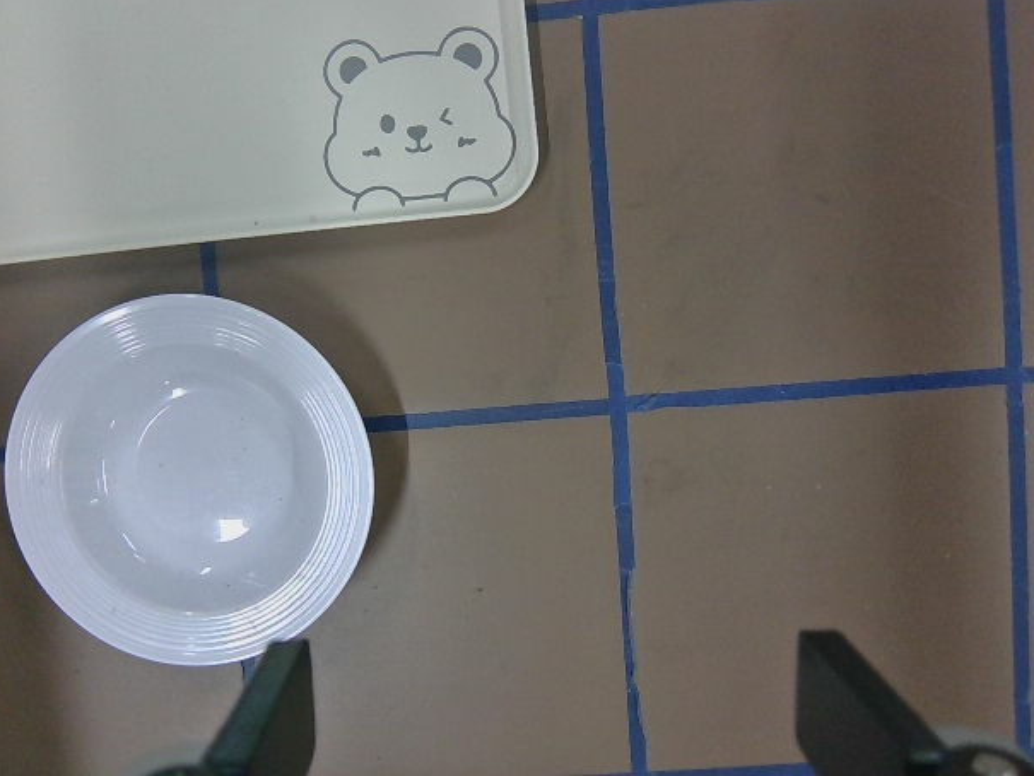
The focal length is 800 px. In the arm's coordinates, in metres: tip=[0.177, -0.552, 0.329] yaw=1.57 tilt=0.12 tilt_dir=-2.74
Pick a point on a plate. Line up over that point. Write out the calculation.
Plate: pixel (188, 477)
Spot straight below the gripper: (537, 457)
Error right in the image ≈ -0.218 m
Error up in the image ≈ -0.009 m
Image right, in the arm's axes = (cos(yaw), sin(yaw)) = (cos(1.57), sin(1.57)) = (0.001, 1.000)
Image up, in the arm's axes = (-sin(yaw), cos(yaw)) = (-1.000, 0.001)
Move = error right * image right + error up * image up = -0.218 * (0.001, 1.000) + (-0.009) * (-1.000, 0.001) = (0.009, -0.218) m
Target = tip + move = (0.177, -0.552) + (0.009, -0.218) = (0.186, -0.770) m
Length of the move = sqrt(0.009^2 + (-0.218)^2) = 0.218 m
Lined up already (within 0.02 m)? 0.218 >= 0.02, so no
